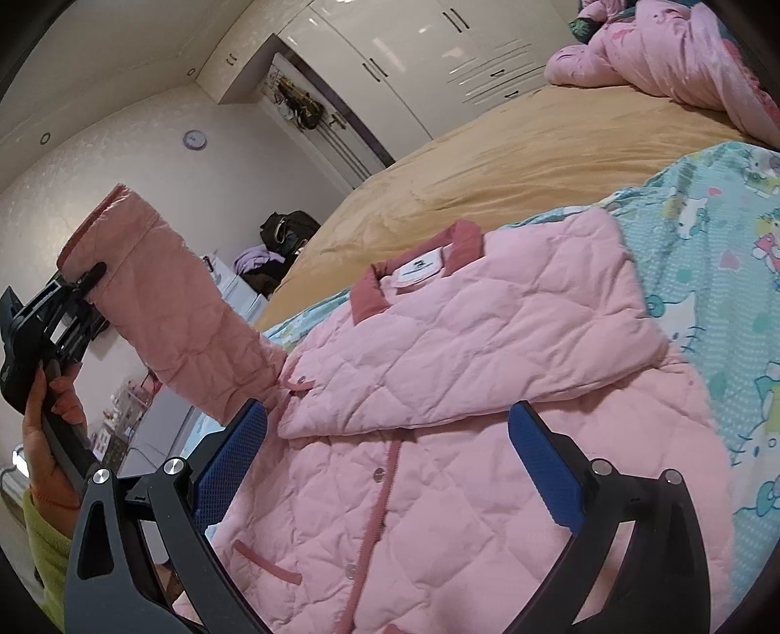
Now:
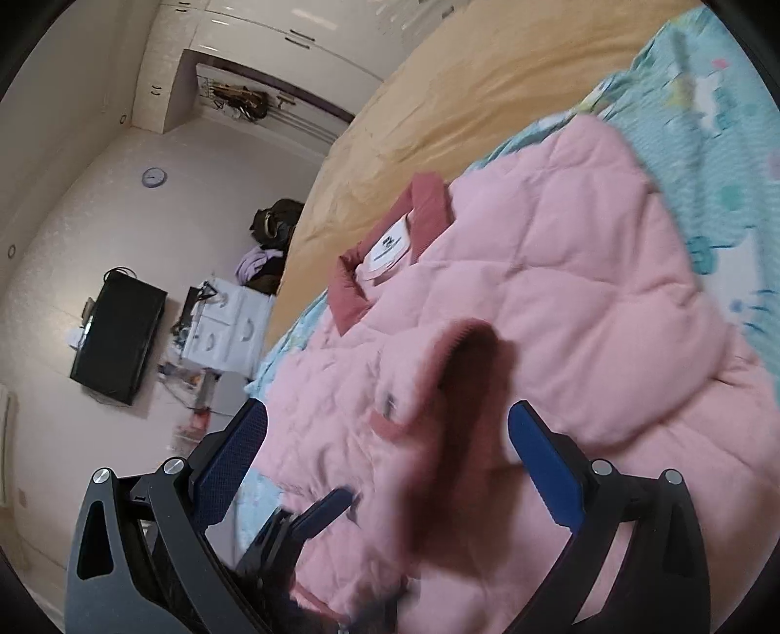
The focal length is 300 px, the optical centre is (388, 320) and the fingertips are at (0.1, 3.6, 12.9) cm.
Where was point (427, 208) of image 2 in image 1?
[467, 243]
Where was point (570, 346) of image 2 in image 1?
[561, 333]
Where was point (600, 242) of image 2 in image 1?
[589, 282]
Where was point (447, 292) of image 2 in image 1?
[473, 295]
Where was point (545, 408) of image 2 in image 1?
[540, 364]
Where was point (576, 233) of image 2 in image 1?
[575, 275]
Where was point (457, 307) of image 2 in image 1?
[481, 305]
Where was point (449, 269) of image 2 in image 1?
[478, 283]
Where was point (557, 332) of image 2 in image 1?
[554, 324]
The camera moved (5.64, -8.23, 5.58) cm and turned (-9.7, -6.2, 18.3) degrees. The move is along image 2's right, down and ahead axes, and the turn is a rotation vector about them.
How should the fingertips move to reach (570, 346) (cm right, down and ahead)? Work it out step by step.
In image 1: (561, 333)
Lens distortion: too large to triangulate
Estimated depth ≈ 13.1 cm
Right of the camera ≈ 9.2 cm
Down from the camera ≈ 1.3 cm
Offset = (right, down, depth) − fingertips = (9.2, 1.3, 13.1) − (0.1, 3.6, 12.9) = (9.1, -2.3, 0.2) cm
Between the fingers? no
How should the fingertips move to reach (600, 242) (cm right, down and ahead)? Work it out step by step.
In image 1: (589, 282)
Lens distortion: too large to triangulate
Estimated depth ≈ 12.9 cm
Right of the camera ≈ 11.6 cm
Down from the camera ≈ -4.2 cm
Offset = (right, down, depth) − fingertips = (11.6, -4.2, 12.9) − (0.1, 3.6, 12.9) = (11.5, -7.8, 0.0) cm
Between the fingers? no
